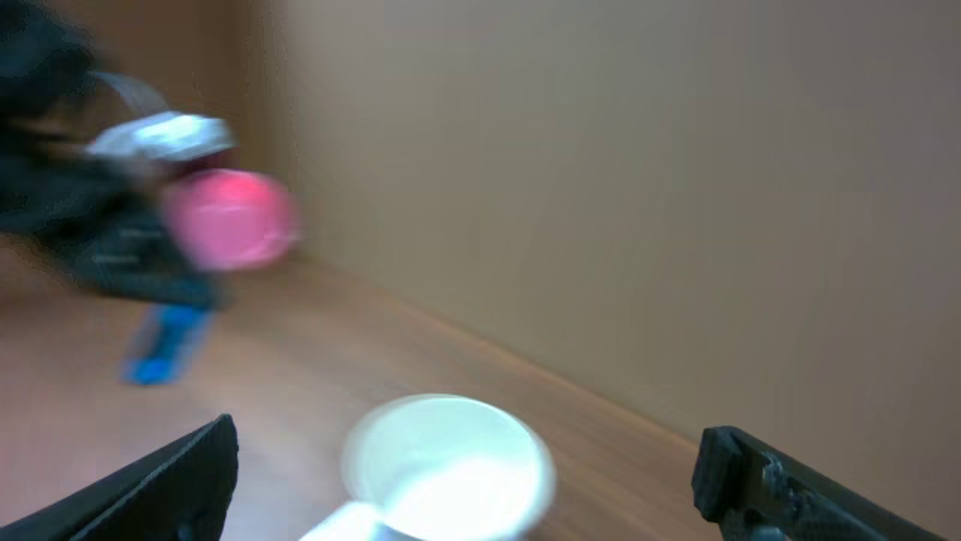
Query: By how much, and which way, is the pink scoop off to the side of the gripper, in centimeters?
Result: Left by 17.6 cm
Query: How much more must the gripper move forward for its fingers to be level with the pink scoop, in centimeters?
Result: 25.7 cm
